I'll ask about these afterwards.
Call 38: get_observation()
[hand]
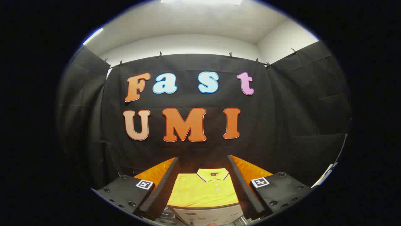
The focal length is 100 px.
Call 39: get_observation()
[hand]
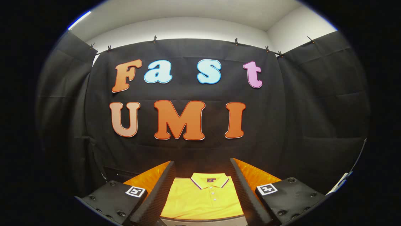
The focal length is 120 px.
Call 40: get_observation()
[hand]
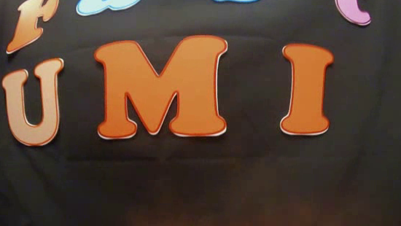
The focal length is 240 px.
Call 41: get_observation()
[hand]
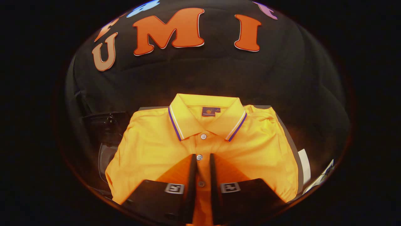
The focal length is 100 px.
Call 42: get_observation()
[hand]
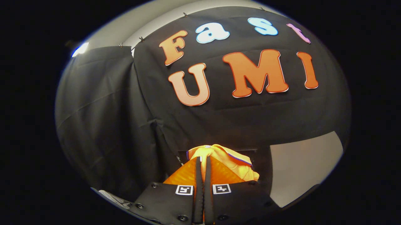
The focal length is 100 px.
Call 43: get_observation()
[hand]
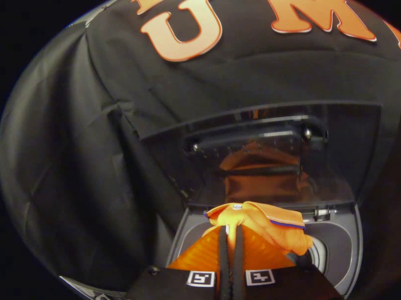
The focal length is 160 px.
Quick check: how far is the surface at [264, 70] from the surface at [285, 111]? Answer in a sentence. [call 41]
From the surface at [264, 70] to the surface at [285, 111] it is 0.629 meters.
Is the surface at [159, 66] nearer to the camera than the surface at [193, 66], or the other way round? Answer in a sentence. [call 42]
Between the surface at [193, 66] and the surface at [159, 66], the one more in the foreground is the surface at [193, 66].
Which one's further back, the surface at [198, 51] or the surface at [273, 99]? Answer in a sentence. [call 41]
Comparing how far the surface at [198, 51] and the surface at [273, 99] are from the camera, the farther is the surface at [273, 99].
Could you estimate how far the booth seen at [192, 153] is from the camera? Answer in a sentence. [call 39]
The camera sees the booth seen at [192, 153] at a depth of 0.838 meters.
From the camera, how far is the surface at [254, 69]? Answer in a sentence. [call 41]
Looking through the camera, the surface at [254, 69] is about 0.507 meters away.
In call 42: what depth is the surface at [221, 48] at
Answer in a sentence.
The camera's distance to the surface at [221, 48] comes out to 0.501 meters.
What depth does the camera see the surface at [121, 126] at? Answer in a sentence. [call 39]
From the lens, the surface at [121, 126] is about 0.792 meters away.
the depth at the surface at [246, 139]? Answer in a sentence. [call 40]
The surface at [246, 139] appears at a camera distance of 0.668 meters.
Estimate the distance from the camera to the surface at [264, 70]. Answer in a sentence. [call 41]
Judging by eye, the surface at [264, 70] is 0.506 meters from the camera.
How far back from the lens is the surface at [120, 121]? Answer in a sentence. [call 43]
The surface at [120, 121] is at a depth of 0.683 meters.
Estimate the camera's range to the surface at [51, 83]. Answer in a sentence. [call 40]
From where the picture was taken, the surface at [51, 83] is about 0.682 meters away.
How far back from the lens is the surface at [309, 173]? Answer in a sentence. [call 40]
Seen from the camera, the surface at [309, 173] lies at a depth of 0.664 meters.
